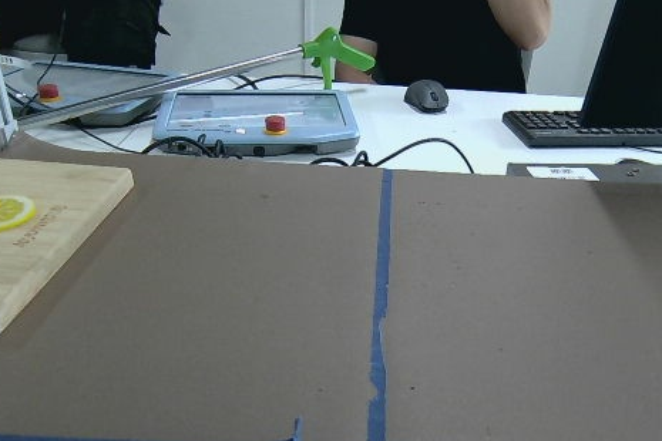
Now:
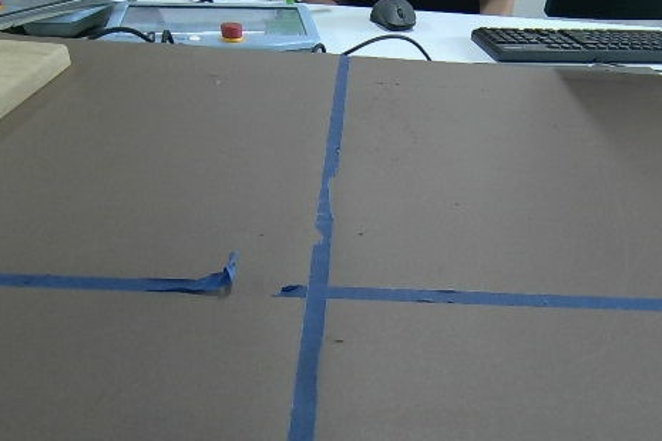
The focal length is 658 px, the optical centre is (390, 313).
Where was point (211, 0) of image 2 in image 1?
[254, 85]
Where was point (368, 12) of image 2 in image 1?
[401, 92]
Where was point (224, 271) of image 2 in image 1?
[290, 440]
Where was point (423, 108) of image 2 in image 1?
[464, 233]
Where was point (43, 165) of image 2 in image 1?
[116, 309]
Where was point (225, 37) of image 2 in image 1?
[269, 130]
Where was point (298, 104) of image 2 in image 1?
[346, 230]
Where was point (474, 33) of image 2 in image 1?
[505, 115]
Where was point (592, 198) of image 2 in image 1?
[630, 341]
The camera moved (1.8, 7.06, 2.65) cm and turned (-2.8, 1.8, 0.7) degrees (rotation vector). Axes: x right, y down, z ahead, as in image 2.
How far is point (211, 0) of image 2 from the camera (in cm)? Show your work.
Match in image 1: (254, 85)
Lens distortion: small
Corrected for the turn = (254, 85) rotated by (2.8, -1.8, -0.7) degrees = (227, 48)
Shift in y = 48 − 0 = 48 px
Pixels from centre = 48 − 313 = -265 px
Depth = (focal length × move down − pixels from centre × move ahead) ÷ shift = (658 × 7.06 − (-265) × 2.65) ÷ 48 = (4645.48 − (-702.25)) ÷ 48 = 5347.73 ÷ 48 = 111.4 cm
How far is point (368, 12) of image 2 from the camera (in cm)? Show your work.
Match in image 1: (401, 92)
Lens distortion: small
Corrected for the turn = (401, 92) rotated by (2.8, -1.8, -0.7) degrees = (377, 56)
Shift in y = 56 − 12 = 44 px
Pixels from centre = 56 − 313 = -257 px
Depth = (focal length × move down − pixels from centre × move ahead) ÷ shift = (658 × 7.06 − (-257) × 2.65) ÷ 44 = (4645.48 − (-681.05)) ÷ 44 = 5326.53 ÷ 44 = 121.1 cm
